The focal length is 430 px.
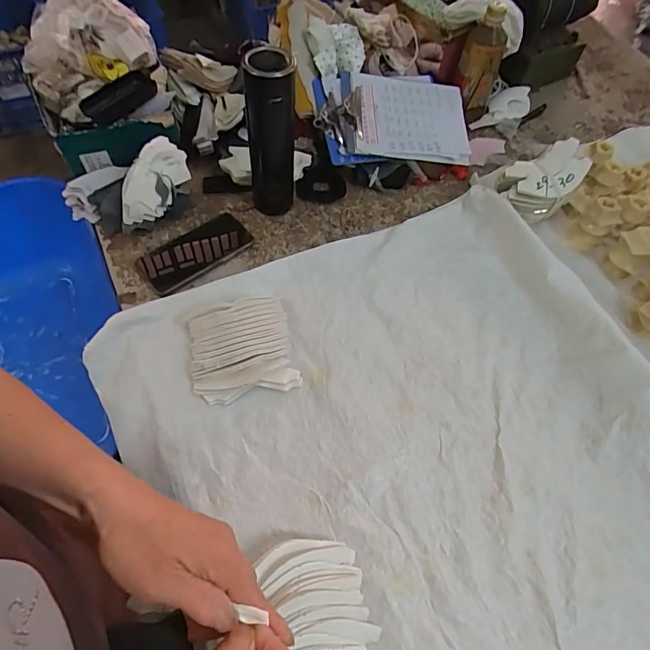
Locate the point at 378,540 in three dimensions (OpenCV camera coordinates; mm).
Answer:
(58, 232, 466)

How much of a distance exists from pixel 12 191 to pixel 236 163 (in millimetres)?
454

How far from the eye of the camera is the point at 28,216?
833 mm

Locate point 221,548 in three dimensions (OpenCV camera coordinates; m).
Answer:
(-0.064, 0.139, 0.268)

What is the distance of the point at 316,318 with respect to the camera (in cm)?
59.4

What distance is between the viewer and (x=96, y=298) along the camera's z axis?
0.898m

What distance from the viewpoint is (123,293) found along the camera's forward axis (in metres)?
0.605

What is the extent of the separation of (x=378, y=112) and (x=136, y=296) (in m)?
0.496

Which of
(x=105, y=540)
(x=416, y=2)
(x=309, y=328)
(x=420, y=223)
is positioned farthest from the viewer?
(x=416, y=2)

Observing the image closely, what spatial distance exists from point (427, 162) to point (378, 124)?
105 mm

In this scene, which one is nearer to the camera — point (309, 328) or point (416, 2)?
point (309, 328)

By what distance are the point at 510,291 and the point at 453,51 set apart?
456 mm

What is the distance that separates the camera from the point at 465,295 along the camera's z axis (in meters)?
0.633

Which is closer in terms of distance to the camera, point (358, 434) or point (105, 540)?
point (105, 540)

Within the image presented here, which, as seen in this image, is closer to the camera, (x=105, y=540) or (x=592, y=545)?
(x=105, y=540)

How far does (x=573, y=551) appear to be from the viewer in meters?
0.472

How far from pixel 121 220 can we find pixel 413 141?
495 mm

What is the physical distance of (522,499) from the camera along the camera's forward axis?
496 mm

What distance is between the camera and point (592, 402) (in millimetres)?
547

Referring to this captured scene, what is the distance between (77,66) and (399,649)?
0.883 m

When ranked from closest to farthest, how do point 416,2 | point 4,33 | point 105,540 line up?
point 105,540, point 416,2, point 4,33

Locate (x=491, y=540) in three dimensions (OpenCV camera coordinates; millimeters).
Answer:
(182, 235, 472)

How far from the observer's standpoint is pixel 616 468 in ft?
1.689
